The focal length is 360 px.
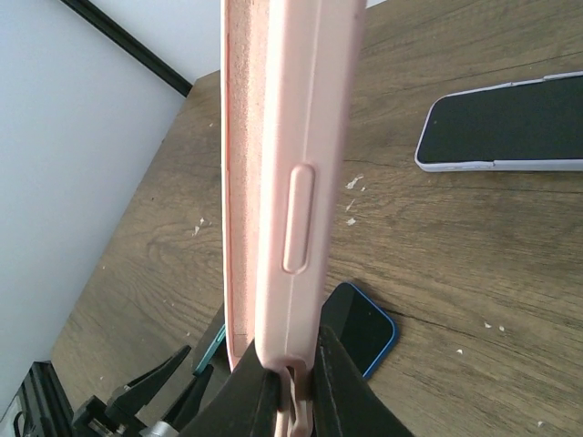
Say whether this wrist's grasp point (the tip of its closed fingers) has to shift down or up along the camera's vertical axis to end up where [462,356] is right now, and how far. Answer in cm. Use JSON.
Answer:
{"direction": "down", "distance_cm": 5.7}

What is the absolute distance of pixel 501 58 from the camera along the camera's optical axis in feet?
1.035

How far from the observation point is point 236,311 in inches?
5.33

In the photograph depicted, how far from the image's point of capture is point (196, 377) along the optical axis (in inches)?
13.23

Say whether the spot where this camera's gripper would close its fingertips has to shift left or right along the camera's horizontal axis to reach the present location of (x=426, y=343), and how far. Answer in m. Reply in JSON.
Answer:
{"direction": "right", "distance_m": 0.096}

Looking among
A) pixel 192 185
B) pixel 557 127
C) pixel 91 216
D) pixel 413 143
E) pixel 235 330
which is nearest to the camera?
pixel 235 330

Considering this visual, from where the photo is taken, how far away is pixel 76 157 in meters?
0.784

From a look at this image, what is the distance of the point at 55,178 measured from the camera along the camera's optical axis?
75.9 centimetres

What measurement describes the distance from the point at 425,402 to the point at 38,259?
81.6cm

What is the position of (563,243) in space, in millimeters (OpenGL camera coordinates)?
(174, -16, -223)

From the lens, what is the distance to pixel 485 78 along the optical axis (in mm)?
317

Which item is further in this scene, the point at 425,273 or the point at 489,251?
the point at 425,273

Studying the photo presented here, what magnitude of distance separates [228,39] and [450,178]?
9.70 inches

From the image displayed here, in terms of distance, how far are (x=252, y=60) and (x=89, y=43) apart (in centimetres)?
87.7

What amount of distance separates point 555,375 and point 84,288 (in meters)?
0.813

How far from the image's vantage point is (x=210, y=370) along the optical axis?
0.350 meters

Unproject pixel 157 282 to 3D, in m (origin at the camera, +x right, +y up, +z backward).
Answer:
(-0.207, -0.100, -0.554)

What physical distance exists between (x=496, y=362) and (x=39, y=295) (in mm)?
862

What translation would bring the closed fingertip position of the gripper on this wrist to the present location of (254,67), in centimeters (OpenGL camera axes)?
(-1.2, 7.7, -0.5)

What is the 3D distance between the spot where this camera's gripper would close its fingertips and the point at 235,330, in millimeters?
50

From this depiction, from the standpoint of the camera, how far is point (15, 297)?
73.3cm

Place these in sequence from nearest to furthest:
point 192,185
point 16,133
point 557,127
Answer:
point 557,127 < point 192,185 < point 16,133

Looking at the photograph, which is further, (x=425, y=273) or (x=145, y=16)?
(x=145, y=16)

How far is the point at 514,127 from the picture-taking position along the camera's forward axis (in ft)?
0.871

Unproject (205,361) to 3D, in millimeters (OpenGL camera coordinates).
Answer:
(-82, -139, -343)

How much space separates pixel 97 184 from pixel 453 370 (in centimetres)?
82.3

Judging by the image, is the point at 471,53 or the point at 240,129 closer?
the point at 240,129
